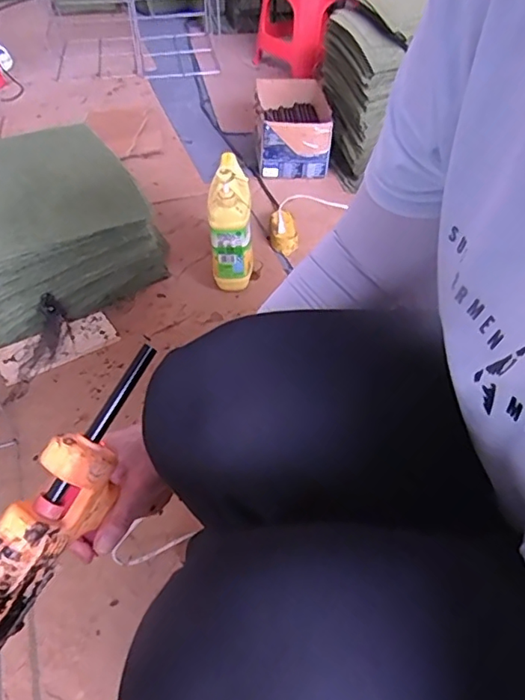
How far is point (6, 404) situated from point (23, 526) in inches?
21.68

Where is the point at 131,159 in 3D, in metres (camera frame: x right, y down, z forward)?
(-0.335, -0.489, 1.397)

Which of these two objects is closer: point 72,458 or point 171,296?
point 72,458

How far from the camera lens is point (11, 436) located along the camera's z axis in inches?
31.93

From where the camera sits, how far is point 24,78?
1757 millimetres

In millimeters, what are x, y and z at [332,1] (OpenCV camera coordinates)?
(216, -1074, 1679)

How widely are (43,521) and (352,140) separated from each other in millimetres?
1165

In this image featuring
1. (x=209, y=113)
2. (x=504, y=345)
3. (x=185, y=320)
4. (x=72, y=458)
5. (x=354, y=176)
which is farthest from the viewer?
(x=209, y=113)

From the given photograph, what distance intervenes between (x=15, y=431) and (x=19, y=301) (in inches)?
8.67

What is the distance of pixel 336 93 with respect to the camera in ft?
4.342

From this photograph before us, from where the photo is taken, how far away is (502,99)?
0.885ft

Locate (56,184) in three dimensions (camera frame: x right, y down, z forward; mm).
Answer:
(-343, -276, 905)

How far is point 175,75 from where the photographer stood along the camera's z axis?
181.9 centimetres

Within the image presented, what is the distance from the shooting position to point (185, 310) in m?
1.016

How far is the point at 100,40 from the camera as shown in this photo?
78.14 inches

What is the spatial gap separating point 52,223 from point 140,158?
0.616m

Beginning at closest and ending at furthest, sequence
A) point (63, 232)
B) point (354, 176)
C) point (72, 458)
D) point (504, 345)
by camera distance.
point (504, 345) < point (72, 458) < point (63, 232) < point (354, 176)

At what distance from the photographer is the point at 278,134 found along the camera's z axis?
1282mm

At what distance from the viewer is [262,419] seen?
11.59 inches

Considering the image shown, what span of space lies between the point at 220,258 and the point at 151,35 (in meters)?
1.561

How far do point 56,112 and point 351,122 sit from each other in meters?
0.931

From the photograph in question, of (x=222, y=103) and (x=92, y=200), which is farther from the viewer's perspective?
(x=222, y=103)

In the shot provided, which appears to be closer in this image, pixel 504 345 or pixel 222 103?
pixel 504 345
